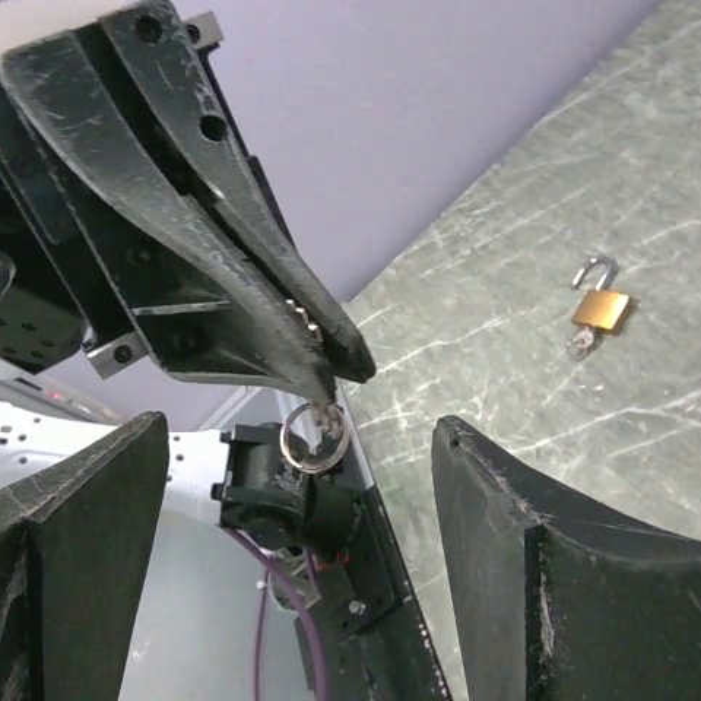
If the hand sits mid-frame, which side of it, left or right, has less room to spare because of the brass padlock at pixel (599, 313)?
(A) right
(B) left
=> (A)
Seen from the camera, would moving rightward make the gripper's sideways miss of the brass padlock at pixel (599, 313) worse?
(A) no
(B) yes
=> (A)
